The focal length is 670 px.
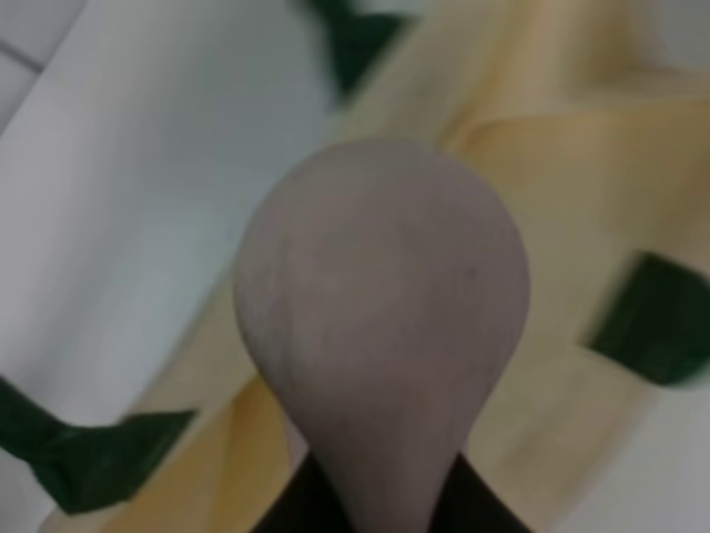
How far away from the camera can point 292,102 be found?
18.13 inches

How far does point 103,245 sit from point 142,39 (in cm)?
18.2

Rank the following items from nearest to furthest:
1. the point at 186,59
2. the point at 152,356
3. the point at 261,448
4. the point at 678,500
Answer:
the point at 678,500, the point at 261,448, the point at 152,356, the point at 186,59

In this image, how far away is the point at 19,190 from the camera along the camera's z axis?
55.8 cm

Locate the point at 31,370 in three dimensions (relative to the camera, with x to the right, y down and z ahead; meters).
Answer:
(-0.232, 0.073, 0.487)

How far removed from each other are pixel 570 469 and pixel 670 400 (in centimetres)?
5.4

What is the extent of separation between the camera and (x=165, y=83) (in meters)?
0.526

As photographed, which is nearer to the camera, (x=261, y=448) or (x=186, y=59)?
(x=261, y=448)

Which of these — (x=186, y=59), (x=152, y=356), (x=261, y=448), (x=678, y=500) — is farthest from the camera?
(x=186, y=59)

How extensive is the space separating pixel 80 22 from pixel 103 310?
28.4 centimetres

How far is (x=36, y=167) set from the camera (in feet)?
1.834

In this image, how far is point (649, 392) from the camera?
1.018 ft

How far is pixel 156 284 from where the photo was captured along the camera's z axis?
0.462 m

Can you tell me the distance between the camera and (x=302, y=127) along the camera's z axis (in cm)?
44.9

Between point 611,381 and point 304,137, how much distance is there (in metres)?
0.243

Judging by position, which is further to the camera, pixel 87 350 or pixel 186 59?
pixel 186 59

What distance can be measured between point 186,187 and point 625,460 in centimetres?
32.9

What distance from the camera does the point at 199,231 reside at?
460 millimetres

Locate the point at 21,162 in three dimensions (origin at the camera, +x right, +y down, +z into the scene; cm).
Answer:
(-28.0, -8.7, 56.9)

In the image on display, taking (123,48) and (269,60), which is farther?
(123,48)

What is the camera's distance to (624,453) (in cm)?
30.7

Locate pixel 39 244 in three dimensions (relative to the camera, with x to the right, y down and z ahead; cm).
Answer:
(-24.5, -1.7, 52.6)

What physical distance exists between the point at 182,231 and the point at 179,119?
95mm
